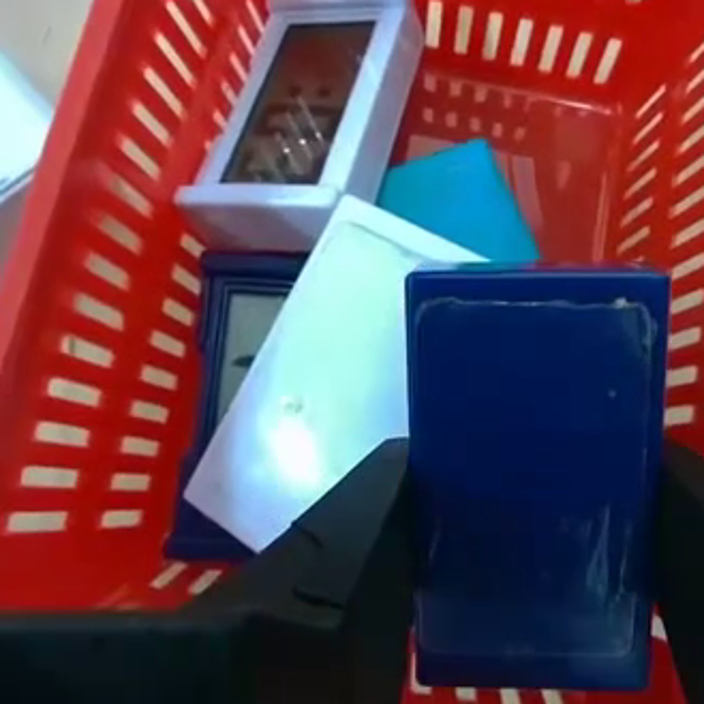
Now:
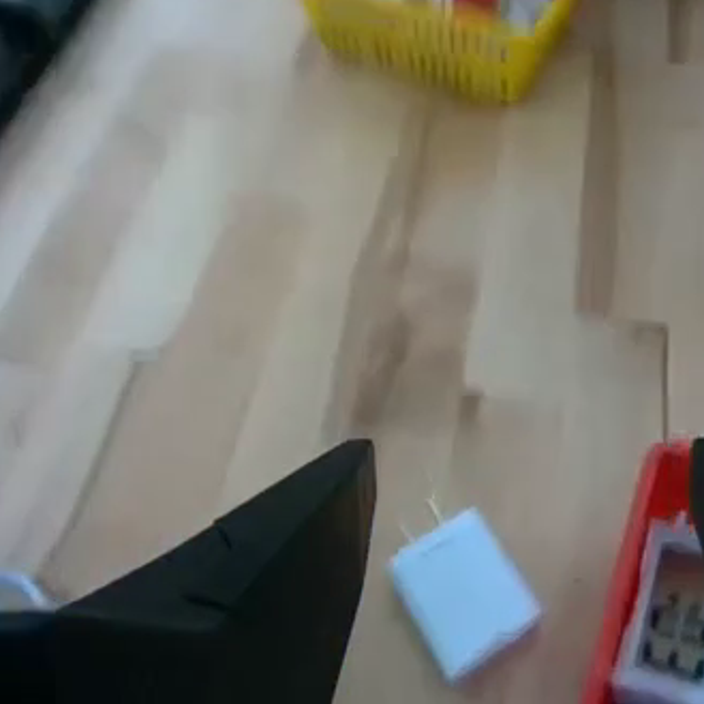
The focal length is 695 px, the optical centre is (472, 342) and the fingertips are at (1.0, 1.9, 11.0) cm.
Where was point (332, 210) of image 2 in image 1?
out of view
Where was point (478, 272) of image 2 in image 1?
out of view
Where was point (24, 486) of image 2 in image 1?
out of view
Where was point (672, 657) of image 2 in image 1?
[282, 162]
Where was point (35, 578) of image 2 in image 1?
out of view
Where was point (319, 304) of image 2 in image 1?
out of view
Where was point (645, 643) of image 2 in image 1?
[244, 151]
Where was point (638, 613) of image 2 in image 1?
[237, 113]
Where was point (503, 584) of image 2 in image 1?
[3, 101]
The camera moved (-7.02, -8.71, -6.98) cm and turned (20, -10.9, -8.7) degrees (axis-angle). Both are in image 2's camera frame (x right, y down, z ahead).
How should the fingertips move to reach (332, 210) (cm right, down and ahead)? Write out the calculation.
Same point in image 1: out of view, so can't triangulate
Depth by eye: about 34.7 cm
Right of the camera = (x - centre x) * depth / focal length = (332 - 472) * 34.7 / 695 = -7.0 cm
Down from the camera = (y - centre y) * depth / focal length = (210 - 342) * 34.7 / 695 = -6.6 cm
Offset = (right, down, depth) - fingertips = (-7.0, -6.6, 34.7) - (1.0, 1.9, 11.0) = (-8.0, -8.5, 23.7) cm
Between the fingers? no
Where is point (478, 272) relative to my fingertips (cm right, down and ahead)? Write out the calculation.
Same point in image 1: out of view, so can't triangulate
Depth by eye: about 32.7 cm
Right of the camera = (x - centre x) * depth / focal length = (478 - 472) * 32.7 / 695 = 0.3 cm
Down from the camera = (y - centre y) * depth / focal length = (272 - 342) * 32.7 / 695 = -3.3 cm
Offset = (right, down, depth) - fingertips = (0.3, -3.3, 32.7) - (1.0, 1.9, 11.0) = (-0.7, -5.2, 21.7) cm
Between the fingers? no
